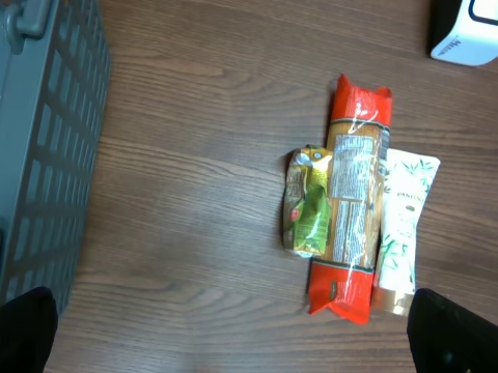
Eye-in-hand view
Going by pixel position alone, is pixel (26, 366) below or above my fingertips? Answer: below
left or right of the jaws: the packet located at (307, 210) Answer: right
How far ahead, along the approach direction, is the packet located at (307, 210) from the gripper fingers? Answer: 267 mm
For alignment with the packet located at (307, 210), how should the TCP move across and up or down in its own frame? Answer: right by 92 mm, down by 123 mm
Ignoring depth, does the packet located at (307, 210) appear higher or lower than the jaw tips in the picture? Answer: higher
